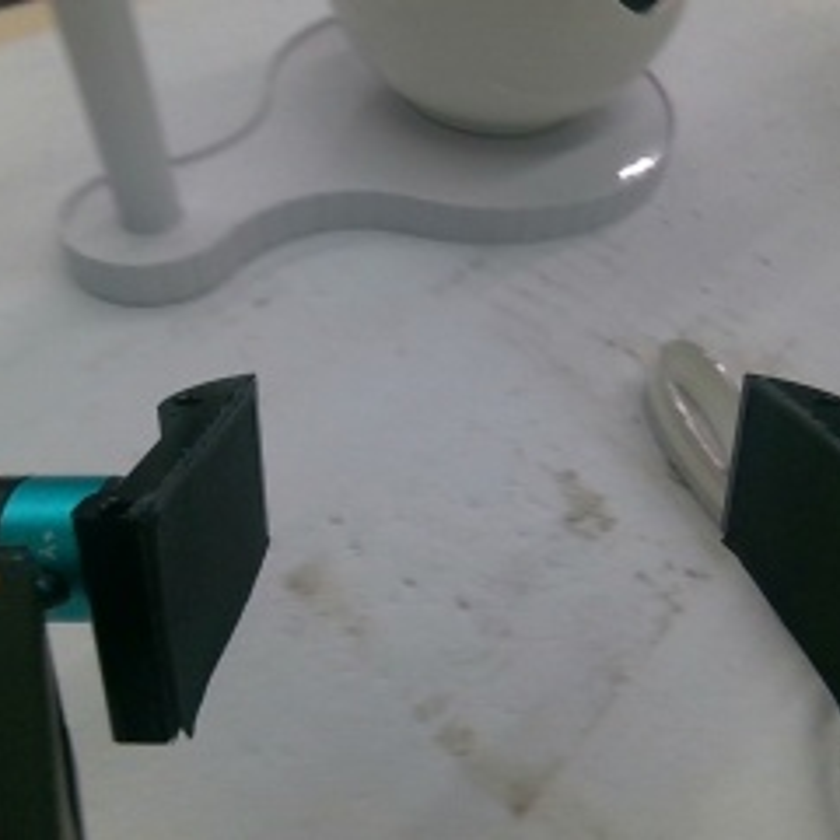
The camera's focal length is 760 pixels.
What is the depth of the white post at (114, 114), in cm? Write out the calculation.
True span ≈ 1.8 cm
Edge pixels: (92, 121), (152, 103)
Apparent span = √((152 − 92)² + (121 − 103)²) = 63 px
Depth = focal length × true span / apparent span = 760 × 1.8 / 63 = 21.7 cm
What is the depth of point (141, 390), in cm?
22.1
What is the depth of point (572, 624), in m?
0.18
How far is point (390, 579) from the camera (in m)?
0.19
